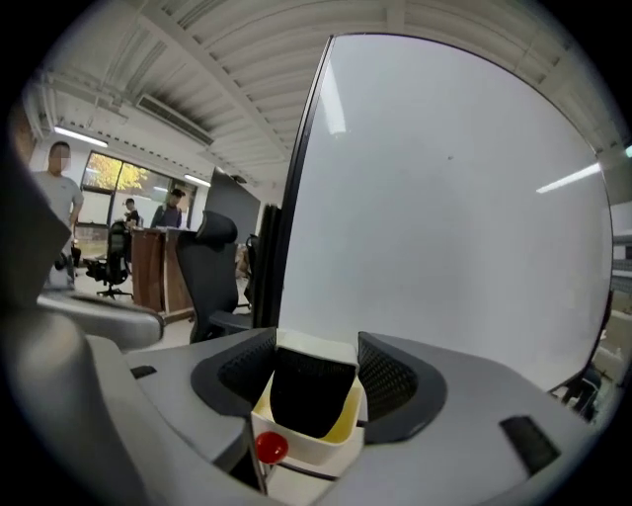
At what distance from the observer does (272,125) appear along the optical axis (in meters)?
1.708

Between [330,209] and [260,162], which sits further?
[260,162]

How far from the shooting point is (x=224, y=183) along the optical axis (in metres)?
1.187

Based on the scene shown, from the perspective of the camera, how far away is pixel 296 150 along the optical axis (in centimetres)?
18.9

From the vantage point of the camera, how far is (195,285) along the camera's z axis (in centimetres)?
55.6

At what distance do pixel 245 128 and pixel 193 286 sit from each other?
238.4 cm

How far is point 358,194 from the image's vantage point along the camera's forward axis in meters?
0.166

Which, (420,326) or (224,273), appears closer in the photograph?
(420,326)

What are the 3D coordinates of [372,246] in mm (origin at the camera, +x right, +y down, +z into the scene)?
(62, -7, 162)

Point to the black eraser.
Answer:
(312, 390)

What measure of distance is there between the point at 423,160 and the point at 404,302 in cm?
17.4

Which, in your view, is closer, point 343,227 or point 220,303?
point 343,227

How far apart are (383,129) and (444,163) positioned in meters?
0.090

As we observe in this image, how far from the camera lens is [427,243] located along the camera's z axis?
14.5cm

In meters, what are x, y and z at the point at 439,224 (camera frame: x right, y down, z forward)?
(0.139, -0.031, 0.140)

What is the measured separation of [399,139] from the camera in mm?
151

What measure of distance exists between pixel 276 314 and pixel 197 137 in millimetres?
2708

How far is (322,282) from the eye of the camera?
176 millimetres

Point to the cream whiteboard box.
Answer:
(312, 449)
